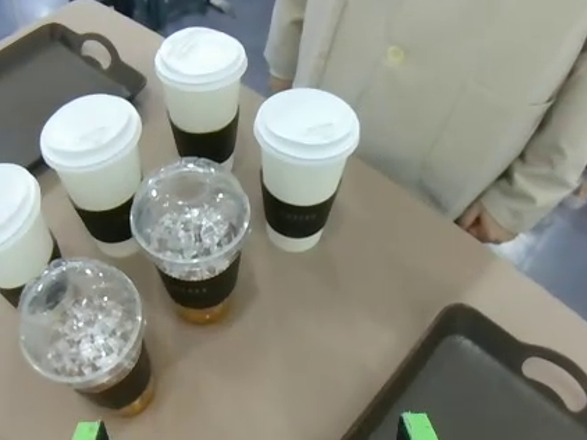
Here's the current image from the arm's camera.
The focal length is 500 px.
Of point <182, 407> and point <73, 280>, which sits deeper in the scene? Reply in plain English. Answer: Probably point <182, 407>.
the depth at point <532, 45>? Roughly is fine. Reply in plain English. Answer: 463 millimeters or so.
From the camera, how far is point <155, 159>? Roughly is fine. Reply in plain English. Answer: I'd say 603 millimeters.
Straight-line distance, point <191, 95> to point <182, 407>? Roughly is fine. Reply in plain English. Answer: approx 289 millimeters
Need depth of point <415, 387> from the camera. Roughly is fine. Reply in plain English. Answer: It's about 455 millimeters away.
